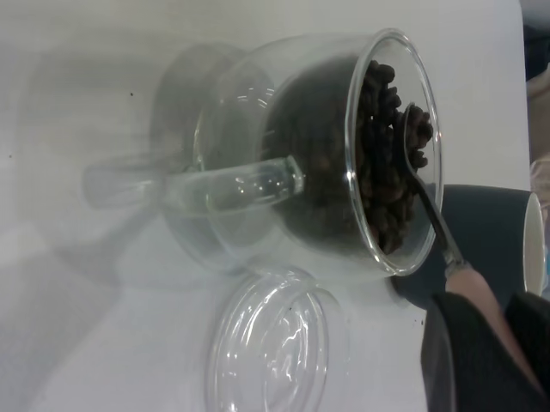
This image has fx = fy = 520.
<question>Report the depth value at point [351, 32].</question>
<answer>34.0 cm</answer>
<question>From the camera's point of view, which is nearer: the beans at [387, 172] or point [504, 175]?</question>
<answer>the beans at [387, 172]</answer>
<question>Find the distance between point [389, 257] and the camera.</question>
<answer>19.6 cm</answer>
